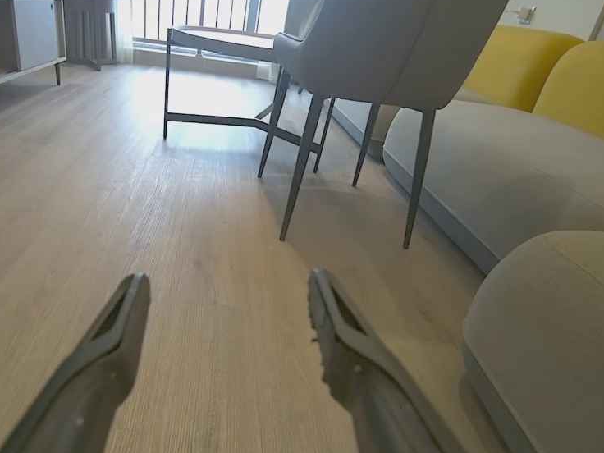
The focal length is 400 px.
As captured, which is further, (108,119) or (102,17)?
(102,17)

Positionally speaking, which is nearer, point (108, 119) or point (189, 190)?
point (189, 190)

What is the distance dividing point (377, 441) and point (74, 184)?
1.441 meters

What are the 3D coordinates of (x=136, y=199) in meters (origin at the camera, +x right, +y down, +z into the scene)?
(-0.546, -0.093, 1.260)

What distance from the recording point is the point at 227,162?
1.685 metres

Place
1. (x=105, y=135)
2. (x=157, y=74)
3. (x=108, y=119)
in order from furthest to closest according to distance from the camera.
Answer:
(x=157, y=74) → (x=108, y=119) → (x=105, y=135)

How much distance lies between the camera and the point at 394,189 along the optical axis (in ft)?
5.666

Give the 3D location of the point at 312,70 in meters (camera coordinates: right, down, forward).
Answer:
(0.023, -0.403, 1.052)

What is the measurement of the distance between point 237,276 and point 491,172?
766 millimetres

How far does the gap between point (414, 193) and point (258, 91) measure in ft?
7.142

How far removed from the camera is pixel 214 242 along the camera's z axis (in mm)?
1113

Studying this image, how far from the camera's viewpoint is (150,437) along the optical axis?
580mm

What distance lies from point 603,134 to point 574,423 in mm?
1453

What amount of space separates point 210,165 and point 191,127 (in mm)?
556

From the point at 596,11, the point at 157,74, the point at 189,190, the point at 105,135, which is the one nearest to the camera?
the point at 189,190

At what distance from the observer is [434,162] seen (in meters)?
1.477

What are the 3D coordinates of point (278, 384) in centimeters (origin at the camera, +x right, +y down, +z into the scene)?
(-4.3, 28.8, 72.7)

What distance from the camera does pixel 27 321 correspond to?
720 millimetres

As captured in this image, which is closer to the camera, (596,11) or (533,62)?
(533,62)

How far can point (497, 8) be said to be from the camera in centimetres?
99.5

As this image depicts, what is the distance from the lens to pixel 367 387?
0.077m

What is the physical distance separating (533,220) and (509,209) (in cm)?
8.5

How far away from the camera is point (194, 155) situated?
5.557 feet
